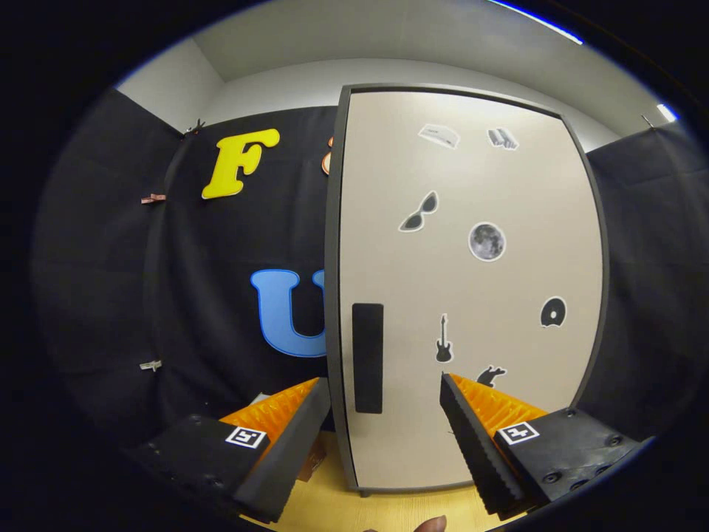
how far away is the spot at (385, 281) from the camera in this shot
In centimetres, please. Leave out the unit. 25.8
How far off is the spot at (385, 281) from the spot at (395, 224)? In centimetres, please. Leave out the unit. 7.2
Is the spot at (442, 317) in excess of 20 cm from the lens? Yes
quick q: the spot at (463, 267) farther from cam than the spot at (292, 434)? Yes
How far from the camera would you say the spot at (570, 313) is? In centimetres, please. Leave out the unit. 22.0
